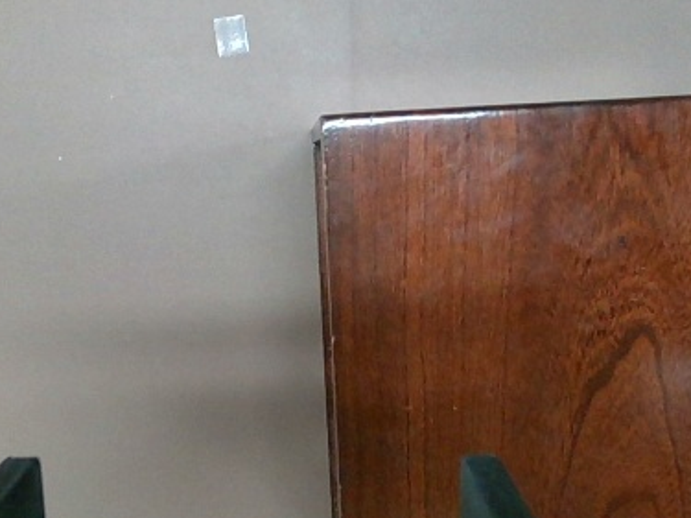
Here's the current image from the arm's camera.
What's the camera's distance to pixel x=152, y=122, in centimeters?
54.2
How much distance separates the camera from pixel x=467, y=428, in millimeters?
376
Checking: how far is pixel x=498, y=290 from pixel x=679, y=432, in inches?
4.7
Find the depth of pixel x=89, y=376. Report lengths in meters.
0.568
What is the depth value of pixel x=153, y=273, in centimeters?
55.9
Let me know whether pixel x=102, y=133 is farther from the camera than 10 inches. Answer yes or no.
Yes
